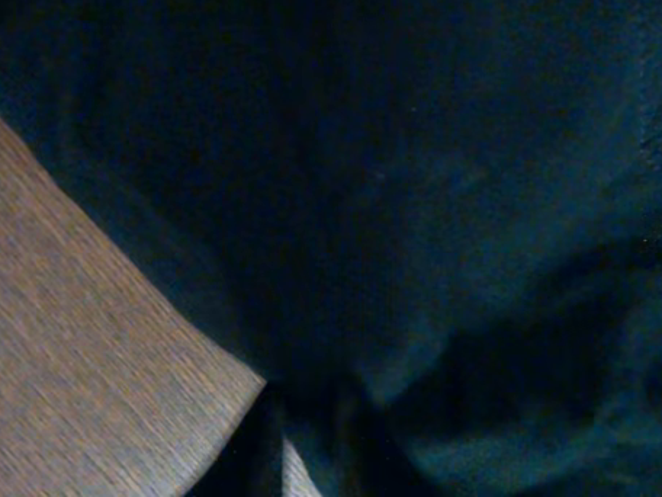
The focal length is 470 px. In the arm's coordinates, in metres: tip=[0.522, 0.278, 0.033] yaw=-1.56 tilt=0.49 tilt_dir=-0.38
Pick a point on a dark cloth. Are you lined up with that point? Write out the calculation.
Dark cloth: pixel (426, 172)
Going straight down, the gripper lands at: (284, 352)
Offset right in the image ≈ 0.042 m
Offset up in the image ≈ 0.054 m
Image right, in the arm's axes = (cos(yaw), sin(yaw)) = (cos(-1.56), sin(-1.56)) = (0.011, -1.000)
Image up, in the arm's axes = (-sin(yaw), cos(yaw)) = (1.000, 0.011)
Move = offset right × image right + offset up × image up = 0.042 × (0.011, -1.000) + 0.054 × (1.000, 0.011) = (0.054, -0.041) m
Goal = tip + move = (0.522, 0.278) + (0.054, -0.041) = (0.576, 0.237) m
Length of the move = √(0.054² + (-0.041)²) = 0.068 m
Lined up (within 0.02 m)? 0.068 ≥ 0.02, so no
